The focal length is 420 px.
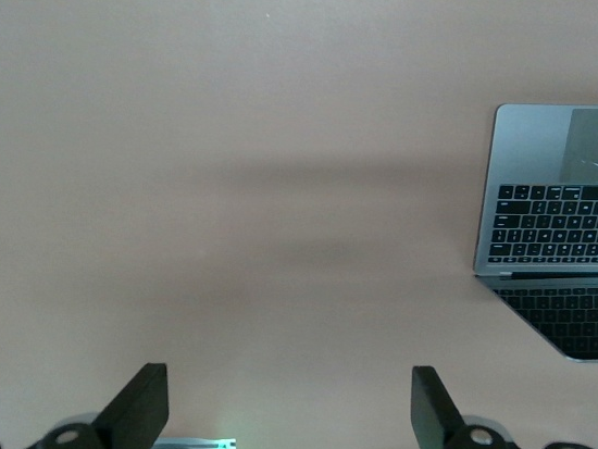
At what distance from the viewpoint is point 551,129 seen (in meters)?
0.45

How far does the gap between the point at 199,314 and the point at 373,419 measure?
28.8 centimetres

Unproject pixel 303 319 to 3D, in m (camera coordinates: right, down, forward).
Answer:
(0.007, 0.122, 0.546)

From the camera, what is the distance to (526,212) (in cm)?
48.5

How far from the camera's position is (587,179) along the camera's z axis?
47.1 centimetres

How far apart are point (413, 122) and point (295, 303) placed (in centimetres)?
26.3

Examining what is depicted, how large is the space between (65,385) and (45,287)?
150 mm

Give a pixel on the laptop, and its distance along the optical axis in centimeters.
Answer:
(575, 211), 48.4 centimeters

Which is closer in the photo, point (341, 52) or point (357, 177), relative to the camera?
point (341, 52)

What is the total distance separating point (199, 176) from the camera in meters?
0.48

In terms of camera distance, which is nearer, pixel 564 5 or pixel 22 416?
pixel 564 5

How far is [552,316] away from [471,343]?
0.17 meters

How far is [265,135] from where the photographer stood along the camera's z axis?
467mm

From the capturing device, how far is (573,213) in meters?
0.48

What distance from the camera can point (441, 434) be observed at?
11.3 cm

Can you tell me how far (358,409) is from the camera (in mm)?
593

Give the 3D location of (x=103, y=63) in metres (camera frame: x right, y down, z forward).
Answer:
(-0.205, -0.169, 0.445)

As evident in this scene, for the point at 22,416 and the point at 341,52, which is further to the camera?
the point at 22,416
